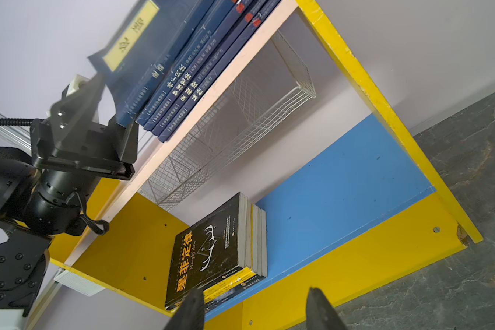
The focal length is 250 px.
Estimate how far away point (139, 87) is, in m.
0.230
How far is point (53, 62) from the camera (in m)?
0.603
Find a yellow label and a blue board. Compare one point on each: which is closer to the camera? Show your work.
Yellow label: at (146, 14), depth ≈ 23.6 cm
Blue board: at (362, 181), depth ≈ 38.8 cm
Compare the depths: 23.6 < 38.8
Closer: yellow label
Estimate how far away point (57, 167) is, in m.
0.253
